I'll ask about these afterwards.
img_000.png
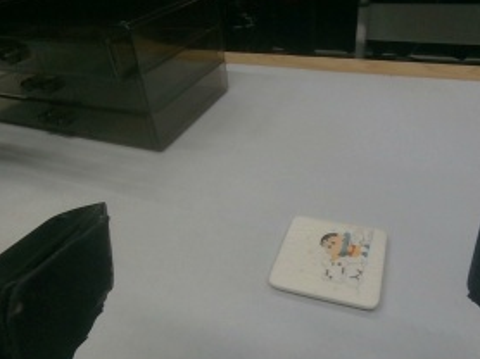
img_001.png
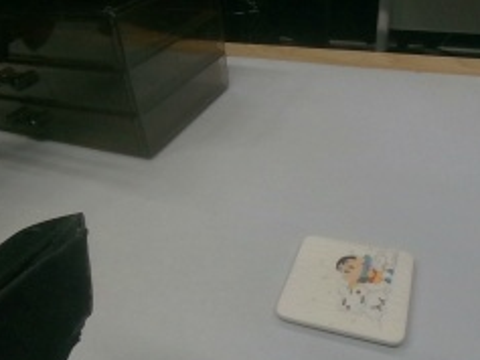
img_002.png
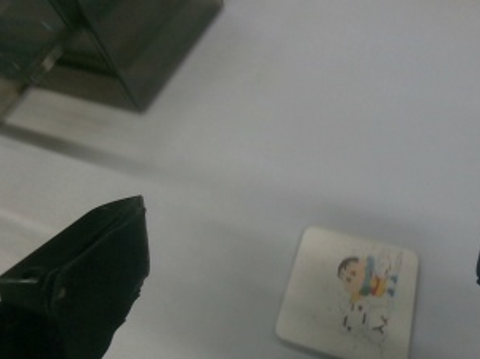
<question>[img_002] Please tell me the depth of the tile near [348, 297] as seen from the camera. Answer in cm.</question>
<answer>approximately 16.3 cm</answer>
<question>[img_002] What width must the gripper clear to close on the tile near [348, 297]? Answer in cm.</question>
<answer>approximately 5.8 cm</answer>
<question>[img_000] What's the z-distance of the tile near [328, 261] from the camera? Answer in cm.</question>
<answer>approximately 21.1 cm</answer>
